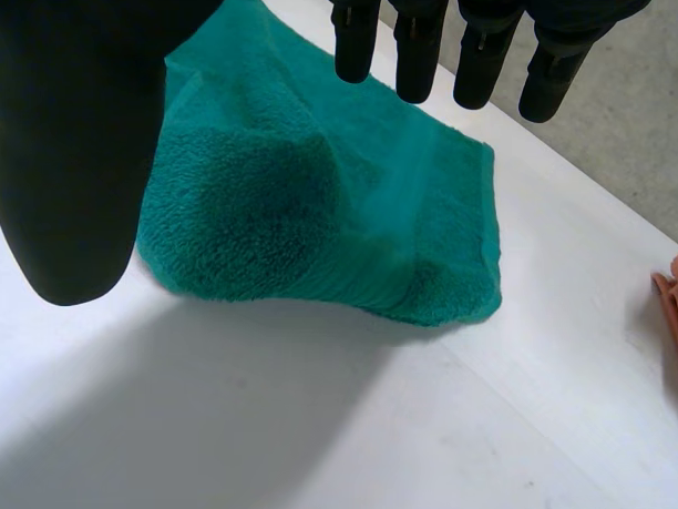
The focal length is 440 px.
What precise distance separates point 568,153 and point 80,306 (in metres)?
0.682

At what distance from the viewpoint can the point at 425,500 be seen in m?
0.165

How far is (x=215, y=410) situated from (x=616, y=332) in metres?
0.310

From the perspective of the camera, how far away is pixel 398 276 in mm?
223

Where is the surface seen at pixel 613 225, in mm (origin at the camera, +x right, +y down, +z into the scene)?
(329, -35, 523)

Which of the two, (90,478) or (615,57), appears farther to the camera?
(615,57)

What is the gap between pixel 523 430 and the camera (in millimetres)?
214

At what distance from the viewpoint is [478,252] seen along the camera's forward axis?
0.305 m

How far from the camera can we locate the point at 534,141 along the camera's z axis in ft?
2.103

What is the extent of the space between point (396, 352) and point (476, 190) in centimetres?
21.7

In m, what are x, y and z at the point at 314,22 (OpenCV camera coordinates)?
(-0.030, -0.280, 0.524)

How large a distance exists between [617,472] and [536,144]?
0.505 metres

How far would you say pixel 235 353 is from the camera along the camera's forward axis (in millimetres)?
170

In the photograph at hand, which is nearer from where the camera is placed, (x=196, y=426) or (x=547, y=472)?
(x=196, y=426)

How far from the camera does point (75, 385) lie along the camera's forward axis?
0.136 meters

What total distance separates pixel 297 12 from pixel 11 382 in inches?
20.26

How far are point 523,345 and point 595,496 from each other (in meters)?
0.083

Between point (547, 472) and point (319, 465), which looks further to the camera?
point (547, 472)

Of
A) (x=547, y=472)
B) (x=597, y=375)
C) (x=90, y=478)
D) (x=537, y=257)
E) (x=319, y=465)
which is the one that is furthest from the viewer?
(x=537, y=257)

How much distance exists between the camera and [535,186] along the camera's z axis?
18.95 inches

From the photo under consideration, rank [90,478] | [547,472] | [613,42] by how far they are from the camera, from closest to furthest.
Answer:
[90,478], [547,472], [613,42]

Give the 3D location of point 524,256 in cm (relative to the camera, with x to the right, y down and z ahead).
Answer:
(14.7, 0.2, 34.7)

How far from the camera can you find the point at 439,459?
0.181m
